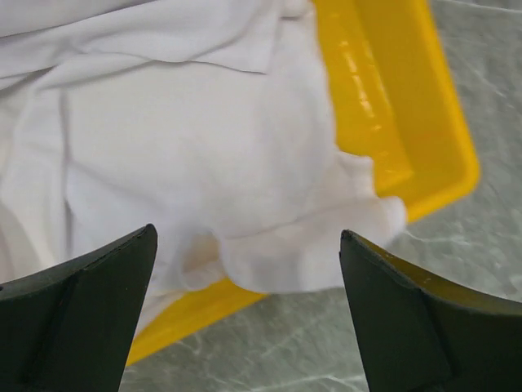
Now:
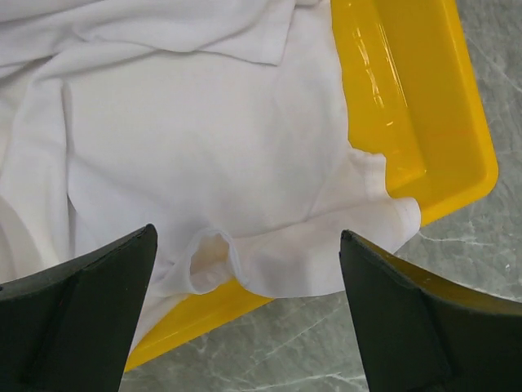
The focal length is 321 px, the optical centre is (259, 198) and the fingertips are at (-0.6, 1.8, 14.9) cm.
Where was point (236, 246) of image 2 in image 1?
[227, 245]
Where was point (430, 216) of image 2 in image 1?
[414, 214]
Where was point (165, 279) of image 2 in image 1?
[158, 279]
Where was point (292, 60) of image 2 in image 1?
[280, 69]
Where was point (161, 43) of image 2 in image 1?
[155, 54]
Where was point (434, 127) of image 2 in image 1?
[418, 130]
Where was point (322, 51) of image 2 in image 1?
[308, 59]
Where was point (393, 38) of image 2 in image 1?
[376, 45]
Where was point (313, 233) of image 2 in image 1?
[304, 232]
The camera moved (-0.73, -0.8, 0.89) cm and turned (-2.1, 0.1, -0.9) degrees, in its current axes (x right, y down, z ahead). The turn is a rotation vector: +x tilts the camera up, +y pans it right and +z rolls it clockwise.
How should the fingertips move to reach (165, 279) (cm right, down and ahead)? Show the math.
In image 1: (158, 279)
Lens distortion: small
With the camera's turn undone = (158, 279) rotated by (2.1, -0.1, 0.9) degrees = (157, 265)
Shift in y = 265 - 279 = -14 px
Pixels from centre = 265 - 198 = 67 px
Depth = (focal length · move down - pixels from centre · move ahead) / shift = (321 · (-0.8) - 67 · 0.89) / (-14) = (-256.8 - 59.63) / (-14) = -316.43 / (-14) = 22.6 cm
Right of the camera = (x - centre x) · depth / focal length = (165 - 259) · 22.6 / 321 = -6.6 cm
Down from the camera = (y - centre y) · depth / focal length = (279 - 198) · 22.6 / 321 = 5.7 cm
Offset = (right, down, depth) - fingertips = (-6.6, 5.7, 22.6) - (-0.6, 1.8, 14.9) = (-6.0, 3.9, 7.7) cm
Is that point where the fingertips would close? no
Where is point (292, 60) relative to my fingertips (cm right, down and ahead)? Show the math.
In image 1: (280, 69)
Lens distortion: small
With the camera's turn undone = (280, 69) rotated by (2.1, -0.1, 0.9) degrees = (282, 55)
Shift in x = 282 - 292 = -10 px
Pixels from centre = 282 - 259 = 23 px
Depth = (focal length · move right - pixels from centre · move ahead) / shift = (321 · (-0.73) - 23 · 0.89) / (-10) = (-234.33 - 20.47) / (-10) = -254.8 / (-10) = 25.5 cm
Right of the camera = (x - centre x) · depth / focal length = (292 - 259) · 25.5 / 321 = 2.6 cm
Down from the camera = (y - centre y) · depth / focal length = (60 - 198) · 25.5 / 321 = -11.0 cm
Offset = (right, down, depth) - fingertips = (2.6, -11.0, 25.5) - (-0.6, 1.8, 14.9) = (3.2, -12.8, 10.6) cm
Is that point where the fingertips would close? no
